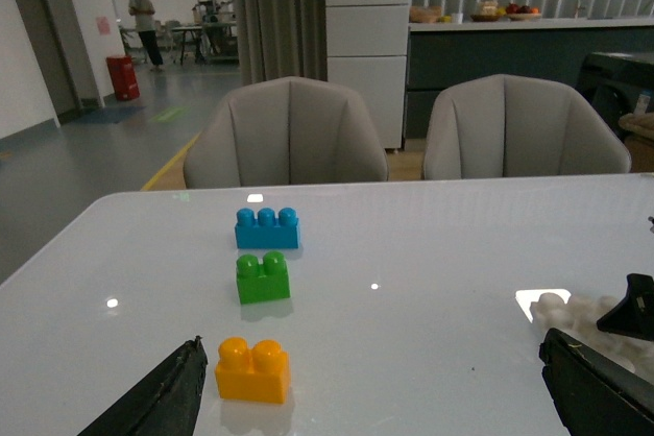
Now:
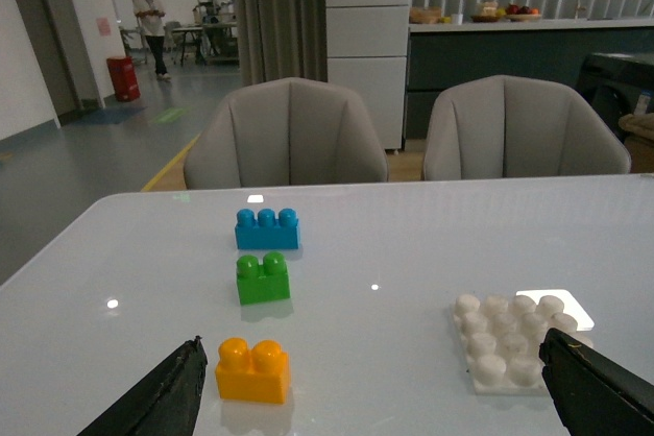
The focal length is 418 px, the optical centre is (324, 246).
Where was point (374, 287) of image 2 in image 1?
[374, 286]
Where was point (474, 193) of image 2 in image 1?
[474, 192]
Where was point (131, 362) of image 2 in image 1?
[131, 361]
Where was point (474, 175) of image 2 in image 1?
[474, 175]
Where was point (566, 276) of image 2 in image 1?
[567, 276]
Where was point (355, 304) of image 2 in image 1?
[355, 303]
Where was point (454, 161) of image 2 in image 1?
[454, 160]
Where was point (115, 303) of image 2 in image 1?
[114, 302]
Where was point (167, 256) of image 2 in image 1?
[167, 255]
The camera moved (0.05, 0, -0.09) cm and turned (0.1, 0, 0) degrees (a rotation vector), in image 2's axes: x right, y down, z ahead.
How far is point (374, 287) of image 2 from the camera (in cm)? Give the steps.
In image 1: (374, 286)
Lens distortion: small
With the camera's turn undone = (374, 286) rotated by (-0.1, 0, 0) degrees = (374, 287)
Parallax in x = 374 - 374 = 0 px, too small to triangulate
Estimated depth ~ 56.2 cm
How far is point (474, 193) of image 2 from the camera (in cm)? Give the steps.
In image 1: (474, 192)
Lens distortion: small
With the camera's turn undone = (474, 192) rotated by (-0.1, 0, 0) degrees = (474, 193)
Parallax in x = 474 - 474 = 0 px, too small to triangulate
Estimated depth ~ 83.5 cm
